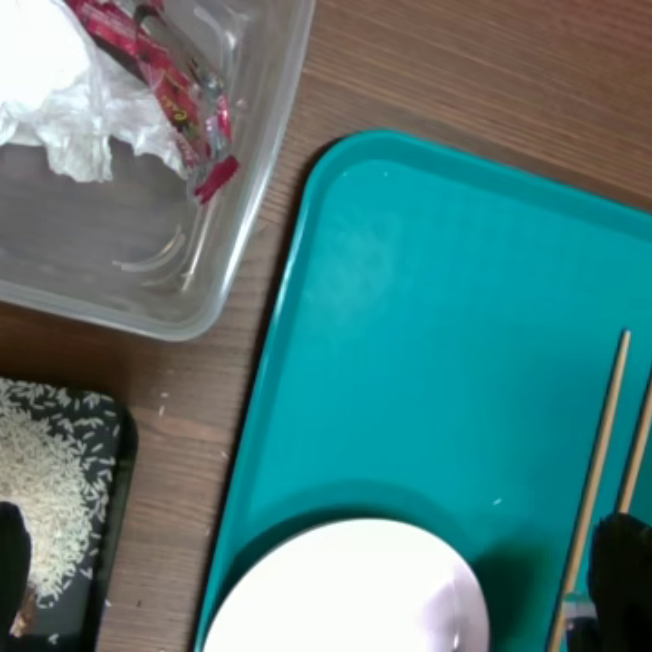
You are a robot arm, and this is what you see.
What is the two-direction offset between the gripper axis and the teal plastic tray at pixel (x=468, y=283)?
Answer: To line the gripper up with the teal plastic tray at pixel (x=468, y=283) in its own frame, it should move 10.0 cm to the right and 6.7 cm down.
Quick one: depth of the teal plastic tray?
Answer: The depth of the teal plastic tray is 37.5 cm.
